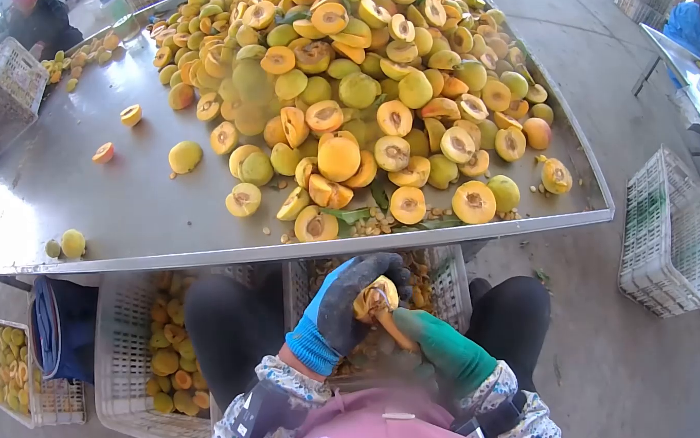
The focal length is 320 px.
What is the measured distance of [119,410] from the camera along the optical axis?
55.1 centimetres

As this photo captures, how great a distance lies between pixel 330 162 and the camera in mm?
494

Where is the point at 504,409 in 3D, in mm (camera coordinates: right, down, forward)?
(184, 219, 289)

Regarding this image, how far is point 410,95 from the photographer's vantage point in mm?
497

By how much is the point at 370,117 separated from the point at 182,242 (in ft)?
1.296

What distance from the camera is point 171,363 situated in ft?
2.314

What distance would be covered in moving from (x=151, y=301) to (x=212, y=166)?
19.95 inches

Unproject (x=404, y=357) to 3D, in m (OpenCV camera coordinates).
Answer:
(0.062, 0.153, 0.325)

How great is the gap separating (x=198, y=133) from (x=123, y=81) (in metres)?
0.511

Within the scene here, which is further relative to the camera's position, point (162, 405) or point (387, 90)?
point (162, 405)

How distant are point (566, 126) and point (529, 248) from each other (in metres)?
0.449

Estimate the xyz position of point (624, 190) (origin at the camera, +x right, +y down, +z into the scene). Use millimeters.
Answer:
(1125, -127, 924)

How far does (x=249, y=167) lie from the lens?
51.5 centimetres

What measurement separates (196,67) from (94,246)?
0.444 m

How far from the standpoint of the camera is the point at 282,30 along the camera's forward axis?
0.507 m

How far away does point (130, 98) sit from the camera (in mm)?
722

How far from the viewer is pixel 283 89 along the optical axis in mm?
503

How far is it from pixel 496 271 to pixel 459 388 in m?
0.613

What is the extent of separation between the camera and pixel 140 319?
0.708 metres
